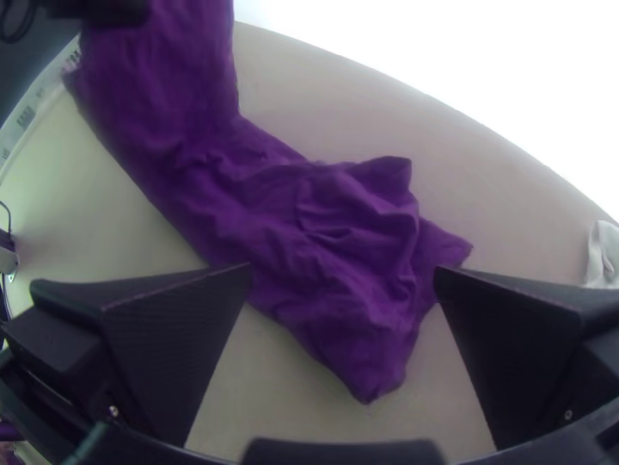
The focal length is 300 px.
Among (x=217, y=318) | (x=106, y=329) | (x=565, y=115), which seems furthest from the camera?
(x=565, y=115)

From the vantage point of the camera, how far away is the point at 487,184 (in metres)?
0.32

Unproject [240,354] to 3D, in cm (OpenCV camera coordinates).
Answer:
(-7.5, 12.9, 28.9)

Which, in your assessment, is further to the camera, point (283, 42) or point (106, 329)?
point (283, 42)

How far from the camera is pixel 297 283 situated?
9.64 inches

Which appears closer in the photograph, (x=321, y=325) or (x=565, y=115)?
(x=321, y=325)

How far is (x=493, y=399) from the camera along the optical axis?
0.06 metres

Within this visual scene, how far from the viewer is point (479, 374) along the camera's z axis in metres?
0.07

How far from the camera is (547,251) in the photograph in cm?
28.0

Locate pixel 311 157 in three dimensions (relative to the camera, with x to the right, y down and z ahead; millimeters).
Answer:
(2, -91, 351)

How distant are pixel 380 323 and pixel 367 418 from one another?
13.4 centimetres

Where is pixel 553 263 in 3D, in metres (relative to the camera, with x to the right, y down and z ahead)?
(0.298, 0.049, 0.274)

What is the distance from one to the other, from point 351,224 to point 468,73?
1.163 ft

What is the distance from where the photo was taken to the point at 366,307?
0.697 ft

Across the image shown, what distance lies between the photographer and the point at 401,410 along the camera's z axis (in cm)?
25.3

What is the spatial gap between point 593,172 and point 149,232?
0.67 meters

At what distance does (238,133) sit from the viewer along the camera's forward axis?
0.31 meters

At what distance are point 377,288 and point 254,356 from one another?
15.2 cm

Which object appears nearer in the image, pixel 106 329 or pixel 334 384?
pixel 106 329

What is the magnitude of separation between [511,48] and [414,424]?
56.1cm

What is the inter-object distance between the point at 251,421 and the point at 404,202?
27.7 cm

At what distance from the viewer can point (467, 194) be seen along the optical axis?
12.43 inches

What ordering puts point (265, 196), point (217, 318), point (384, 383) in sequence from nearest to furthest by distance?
point (217, 318) → point (384, 383) → point (265, 196)
